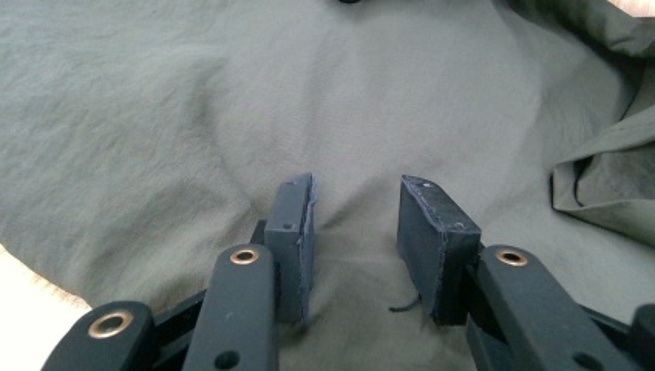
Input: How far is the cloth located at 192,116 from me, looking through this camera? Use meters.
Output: 0.106 m.
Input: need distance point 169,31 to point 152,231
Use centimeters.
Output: 9.3 cm.
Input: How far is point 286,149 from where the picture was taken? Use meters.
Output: 0.108 m.
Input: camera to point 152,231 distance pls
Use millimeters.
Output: 89 mm.
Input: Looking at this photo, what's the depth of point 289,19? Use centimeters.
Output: 16.3 cm.
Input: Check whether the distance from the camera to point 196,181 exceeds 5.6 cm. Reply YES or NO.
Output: YES.
